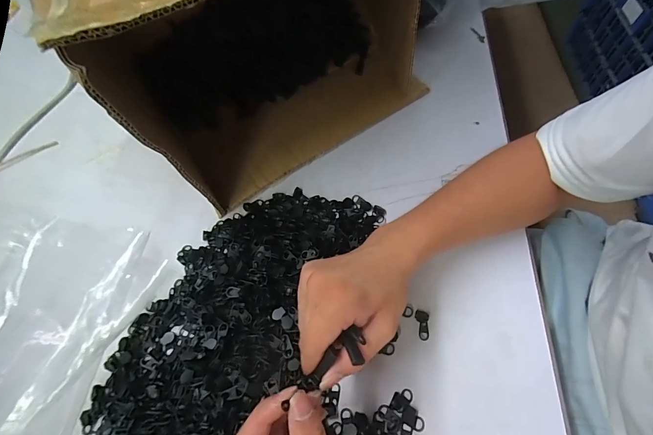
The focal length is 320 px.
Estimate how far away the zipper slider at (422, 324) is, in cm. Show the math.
Opposite edges: (422, 310), (422, 340)
Physical size ≈ 3.0 cm
Apparent size = 340 − 310 = 30 px
Depth = focal length × physical size ÷ apparent size = 320 × 3.0 ÷ 30 = 32.0 cm
